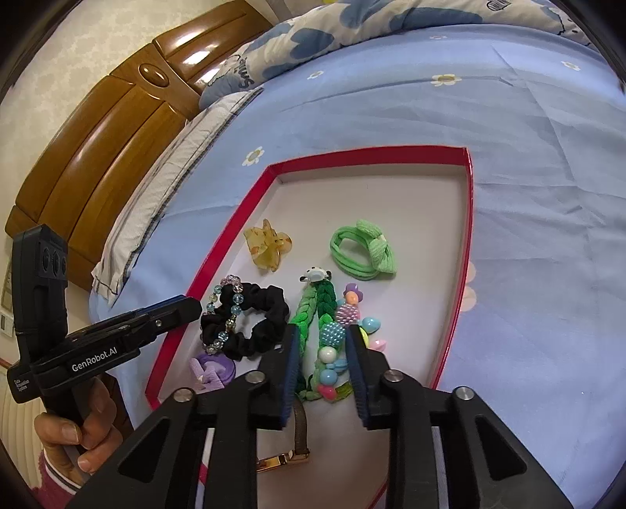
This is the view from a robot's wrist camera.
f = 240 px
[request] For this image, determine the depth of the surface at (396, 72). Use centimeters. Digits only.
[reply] 28
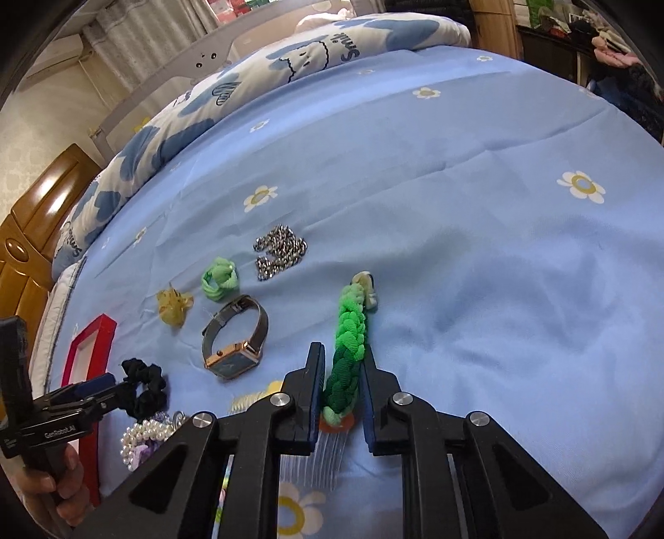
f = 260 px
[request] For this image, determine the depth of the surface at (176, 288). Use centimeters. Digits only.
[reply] 24
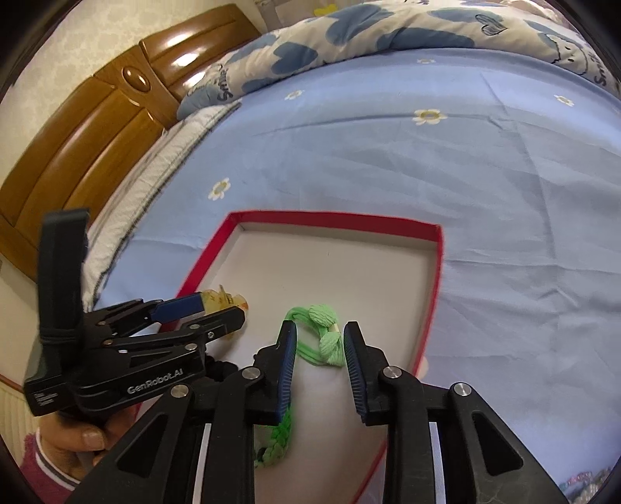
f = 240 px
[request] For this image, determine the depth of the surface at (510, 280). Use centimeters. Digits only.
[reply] 12
